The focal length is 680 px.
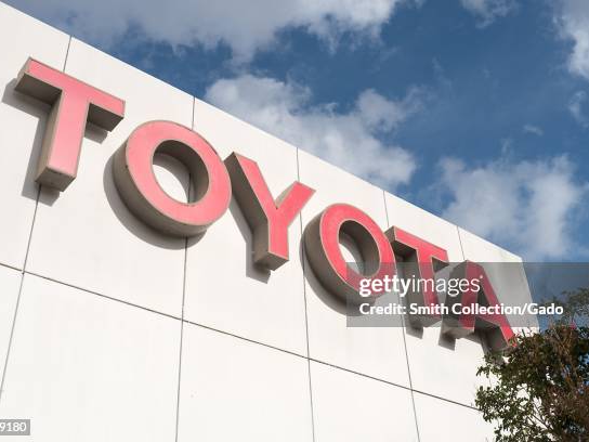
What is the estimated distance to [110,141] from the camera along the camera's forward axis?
1069 cm

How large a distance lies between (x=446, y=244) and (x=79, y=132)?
9508mm

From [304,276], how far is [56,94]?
17.2 ft

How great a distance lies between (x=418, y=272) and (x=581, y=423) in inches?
234

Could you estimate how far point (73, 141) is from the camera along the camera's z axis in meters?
9.73

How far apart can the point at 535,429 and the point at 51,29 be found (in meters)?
9.65

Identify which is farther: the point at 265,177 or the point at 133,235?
the point at 265,177

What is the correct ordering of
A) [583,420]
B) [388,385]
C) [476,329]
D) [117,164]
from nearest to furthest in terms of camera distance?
[583,420] < [117,164] < [388,385] < [476,329]

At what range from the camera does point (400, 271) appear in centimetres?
1434

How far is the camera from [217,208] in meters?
11.0

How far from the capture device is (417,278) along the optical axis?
1419 cm

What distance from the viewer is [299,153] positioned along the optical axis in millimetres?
14041

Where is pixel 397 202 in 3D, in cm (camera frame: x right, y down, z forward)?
(239, -44, 1566)

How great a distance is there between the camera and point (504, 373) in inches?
408

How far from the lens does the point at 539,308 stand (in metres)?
13.9

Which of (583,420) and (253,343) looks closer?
(583,420)

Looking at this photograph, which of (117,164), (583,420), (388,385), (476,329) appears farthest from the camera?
(476,329)

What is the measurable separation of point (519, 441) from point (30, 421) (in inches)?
258

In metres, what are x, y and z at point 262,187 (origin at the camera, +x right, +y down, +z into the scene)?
(-0.57, -0.59, 12.16)

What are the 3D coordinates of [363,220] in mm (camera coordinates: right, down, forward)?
(1397, -11, 13767)

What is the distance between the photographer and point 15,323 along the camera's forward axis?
8.25 m

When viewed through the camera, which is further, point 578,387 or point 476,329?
point 476,329

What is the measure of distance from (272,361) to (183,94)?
200 inches
